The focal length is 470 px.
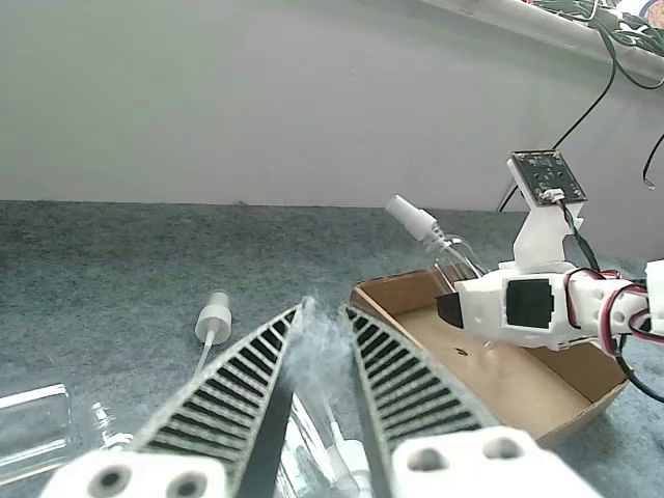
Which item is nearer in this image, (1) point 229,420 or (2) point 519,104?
(1) point 229,420

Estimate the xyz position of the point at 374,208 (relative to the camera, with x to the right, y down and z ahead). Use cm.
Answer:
(5.4, -5.3, 60.3)

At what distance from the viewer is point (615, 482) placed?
29.8 cm

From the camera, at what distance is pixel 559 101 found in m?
0.65

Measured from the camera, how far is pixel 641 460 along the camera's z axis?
32.1 cm

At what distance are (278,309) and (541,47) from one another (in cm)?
47.2

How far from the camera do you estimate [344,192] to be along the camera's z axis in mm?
571

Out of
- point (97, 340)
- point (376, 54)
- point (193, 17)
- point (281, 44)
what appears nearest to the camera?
point (97, 340)

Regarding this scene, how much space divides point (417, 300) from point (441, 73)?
283 mm

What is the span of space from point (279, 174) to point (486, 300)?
30.1 cm

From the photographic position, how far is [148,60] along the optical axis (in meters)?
0.40

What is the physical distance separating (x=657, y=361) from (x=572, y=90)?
382mm

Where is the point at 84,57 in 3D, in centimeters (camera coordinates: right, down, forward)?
(-20.0, -15.5, 37.9)

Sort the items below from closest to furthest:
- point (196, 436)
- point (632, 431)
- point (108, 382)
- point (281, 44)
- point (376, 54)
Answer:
point (196, 436)
point (108, 382)
point (632, 431)
point (281, 44)
point (376, 54)

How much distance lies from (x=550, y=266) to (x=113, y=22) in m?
0.37

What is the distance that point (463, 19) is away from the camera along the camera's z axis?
510 mm

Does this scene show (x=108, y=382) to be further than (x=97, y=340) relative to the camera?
No

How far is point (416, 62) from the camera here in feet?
1.69

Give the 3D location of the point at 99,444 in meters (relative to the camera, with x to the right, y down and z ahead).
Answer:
(-0.118, 0.099, 0.237)

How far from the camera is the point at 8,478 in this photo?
21.0 cm

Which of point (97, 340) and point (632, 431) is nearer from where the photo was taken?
point (97, 340)

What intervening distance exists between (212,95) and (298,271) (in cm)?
18.3

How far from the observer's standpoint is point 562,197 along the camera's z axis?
0.865 feet
